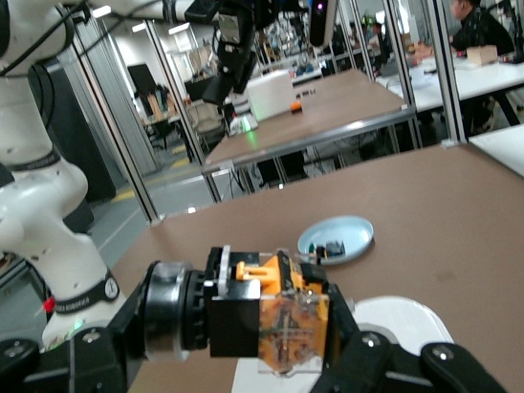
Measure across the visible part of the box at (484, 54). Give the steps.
Physical size ≈ 17.7 cm
Edges: (468, 57), (496, 53)
Size in pixels = sqrt((496 - 468)^2 + (57 - 53)^2) = 28 px
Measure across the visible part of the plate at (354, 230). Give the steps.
Physical size ≈ 17.6 cm
Edges: (299, 248), (373, 233)
Size in pixels = sqrt((373 - 299)^2 + (248 - 233)^2) = 76 px
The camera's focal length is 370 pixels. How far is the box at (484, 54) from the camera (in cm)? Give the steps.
Distance = focal length * physical size / size in pixels = 370 * 17.7 / 28 = 233.9 cm
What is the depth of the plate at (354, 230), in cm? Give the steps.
Distance = focal length * physical size / size in pixels = 370 * 17.6 / 76 = 85.7 cm
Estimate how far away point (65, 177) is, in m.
0.72
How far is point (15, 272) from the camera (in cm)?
153.8
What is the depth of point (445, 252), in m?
0.73
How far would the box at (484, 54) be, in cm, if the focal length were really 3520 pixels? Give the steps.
Distance = focal length * physical size / size in pixels = 3520 * 17.7 / 28 = 2225.1 cm
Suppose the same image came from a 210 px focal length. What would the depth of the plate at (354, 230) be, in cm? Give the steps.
Distance = focal length * physical size / size in pixels = 210 * 17.6 / 76 = 48.6 cm
